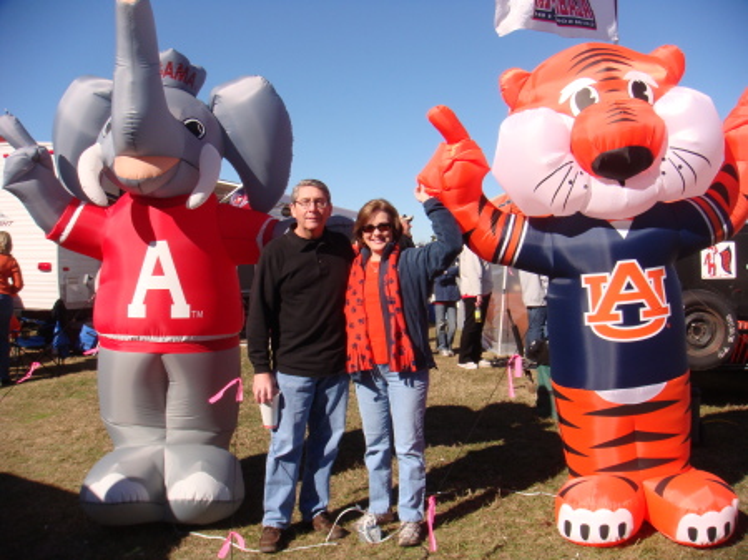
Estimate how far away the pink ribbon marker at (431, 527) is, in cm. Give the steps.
Opposite edges: (430, 495), (432, 553)
Physical span across the line of sight ≈ 26.4 cm
Apparent span = √((432 - 430)² + (553 - 495)²) = 58 px
Focal length ≈ 650 px
Distance from the camera = focal length · physical span / apparent span = 650 · 26.4 / 58 = 295.9 cm
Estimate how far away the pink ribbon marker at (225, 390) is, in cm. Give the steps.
Opposite edges: (208, 398), (243, 398)
Physical span across the line of sight ≈ 17.9 cm
Apparent span = 243 - 208 = 35 px
Distance from the camera = focal length · physical span / apparent span = 650 · 17.9 / 35 = 332.4 cm
